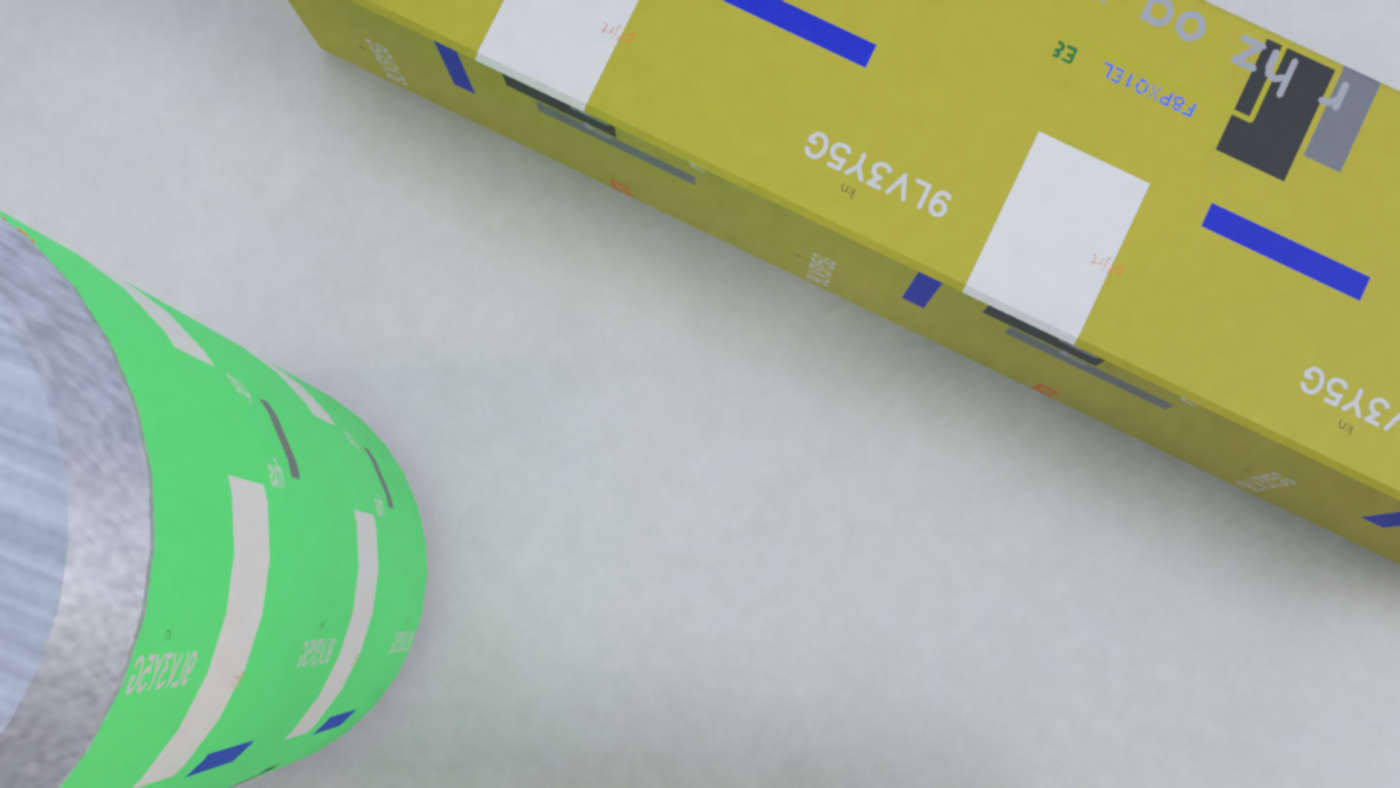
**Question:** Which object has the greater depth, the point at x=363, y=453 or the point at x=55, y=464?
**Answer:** Looks like the point at x=363, y=453.

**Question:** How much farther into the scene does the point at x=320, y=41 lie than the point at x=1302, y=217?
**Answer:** Estimated 3.6 centimetres.

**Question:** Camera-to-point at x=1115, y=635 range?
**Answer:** Maybe 25.2 centimetres.

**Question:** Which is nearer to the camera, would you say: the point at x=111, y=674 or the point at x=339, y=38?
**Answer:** Should be the point at x=111, y=674.

